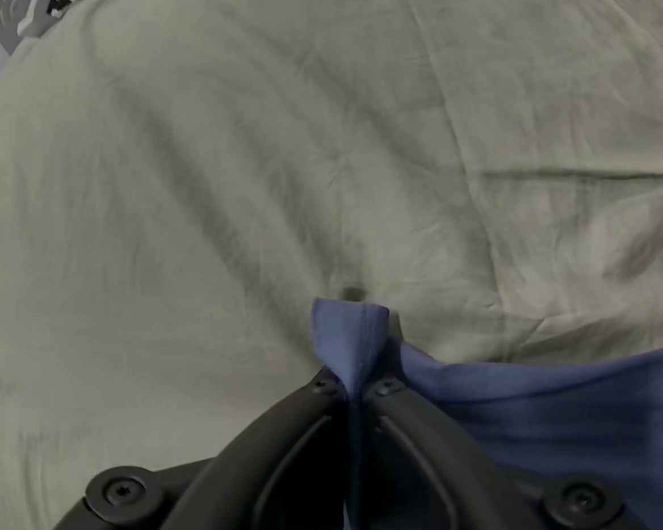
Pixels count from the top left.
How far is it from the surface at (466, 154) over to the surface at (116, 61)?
around 10.0in

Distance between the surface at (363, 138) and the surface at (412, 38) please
around 3.3in

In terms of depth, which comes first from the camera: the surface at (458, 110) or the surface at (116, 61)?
the surface at (458, 110)

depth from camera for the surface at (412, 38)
around 5.7in

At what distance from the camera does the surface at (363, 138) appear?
around 4.8in

